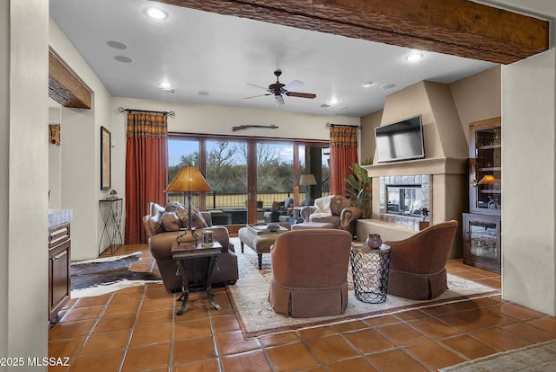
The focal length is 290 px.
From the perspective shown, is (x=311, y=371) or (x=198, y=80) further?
(x=198, y=80)

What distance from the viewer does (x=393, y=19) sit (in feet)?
6.65

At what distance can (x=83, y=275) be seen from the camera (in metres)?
3.72

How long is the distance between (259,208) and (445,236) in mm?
4684

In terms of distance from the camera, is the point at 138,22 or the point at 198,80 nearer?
the point at 138,22

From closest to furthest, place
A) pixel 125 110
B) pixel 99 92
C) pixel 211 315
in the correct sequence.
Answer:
pixel 211 315
pixel 99 92
pixel 125 110

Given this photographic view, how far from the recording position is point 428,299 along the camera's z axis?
9.31ft

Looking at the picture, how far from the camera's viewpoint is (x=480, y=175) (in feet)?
14.2

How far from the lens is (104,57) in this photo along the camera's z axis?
3.92 meters

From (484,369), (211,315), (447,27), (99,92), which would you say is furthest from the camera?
(99,92)

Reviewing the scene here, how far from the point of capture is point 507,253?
2.85 metres

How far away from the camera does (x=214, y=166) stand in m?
6.61

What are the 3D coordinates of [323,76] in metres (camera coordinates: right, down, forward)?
(0.75, -1.78, 4.69)

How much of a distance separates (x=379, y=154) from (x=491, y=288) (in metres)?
3.20

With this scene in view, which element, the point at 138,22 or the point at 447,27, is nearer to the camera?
the point at 447,27

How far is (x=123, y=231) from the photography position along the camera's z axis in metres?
5.76

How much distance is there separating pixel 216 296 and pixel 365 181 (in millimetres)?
4707

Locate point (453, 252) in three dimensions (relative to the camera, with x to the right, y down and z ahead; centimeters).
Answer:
(279, 105, 457)

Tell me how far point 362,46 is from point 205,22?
76.4 inches

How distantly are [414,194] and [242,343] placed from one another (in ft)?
14.4

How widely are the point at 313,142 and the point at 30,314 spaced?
21.3 feet

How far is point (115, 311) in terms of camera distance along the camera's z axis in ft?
8.78

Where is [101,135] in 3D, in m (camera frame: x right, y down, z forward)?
(-2.98, -0.85, 4.84)
